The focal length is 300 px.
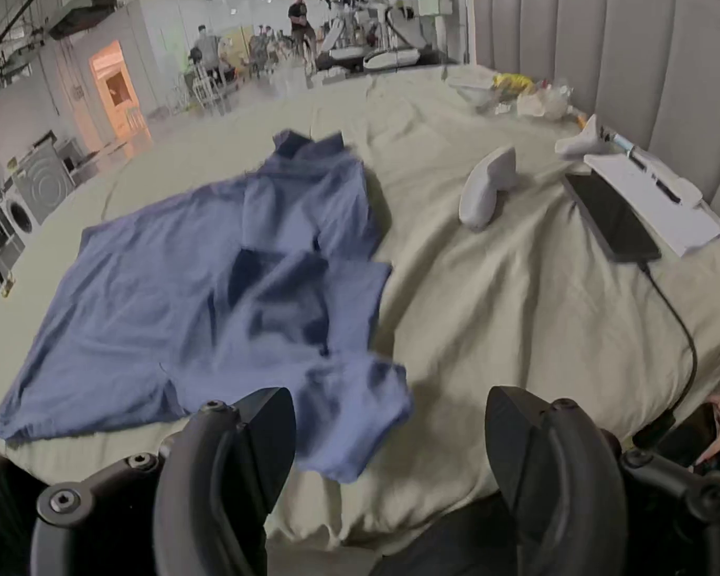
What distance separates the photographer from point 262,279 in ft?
0.96

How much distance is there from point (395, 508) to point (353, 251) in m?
0.23

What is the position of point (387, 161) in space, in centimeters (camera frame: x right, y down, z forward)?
(4.0, -19.1, 42.1)

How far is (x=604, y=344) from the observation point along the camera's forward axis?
186 mm

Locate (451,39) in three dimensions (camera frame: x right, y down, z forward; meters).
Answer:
(1.088, -3.132, 2.736)

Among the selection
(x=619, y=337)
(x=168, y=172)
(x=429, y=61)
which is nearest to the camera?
(x=619, y=337)

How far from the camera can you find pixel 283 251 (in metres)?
0.32

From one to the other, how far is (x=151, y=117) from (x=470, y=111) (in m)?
7.70

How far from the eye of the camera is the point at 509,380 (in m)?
0.19

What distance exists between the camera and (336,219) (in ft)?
1.06

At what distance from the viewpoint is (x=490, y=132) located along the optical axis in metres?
0.44

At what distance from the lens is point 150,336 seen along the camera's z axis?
0.28 metres

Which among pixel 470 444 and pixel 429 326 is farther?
pixel 429 326

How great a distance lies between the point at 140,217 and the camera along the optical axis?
1.567ft

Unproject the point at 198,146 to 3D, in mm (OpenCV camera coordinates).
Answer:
(-462, -379, 695)

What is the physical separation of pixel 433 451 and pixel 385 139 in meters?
0.47

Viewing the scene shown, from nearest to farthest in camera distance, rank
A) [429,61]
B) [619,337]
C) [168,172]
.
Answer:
1. [619,337]
2. [168,172]
3. [429,61]

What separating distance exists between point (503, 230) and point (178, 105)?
761.9 centimetres

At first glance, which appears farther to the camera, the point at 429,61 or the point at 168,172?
the point at 429,61

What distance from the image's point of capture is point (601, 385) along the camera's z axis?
0.17 m

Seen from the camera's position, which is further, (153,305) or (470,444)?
(153,305)

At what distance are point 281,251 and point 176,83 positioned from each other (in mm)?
7528

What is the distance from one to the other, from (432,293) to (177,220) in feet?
1.39
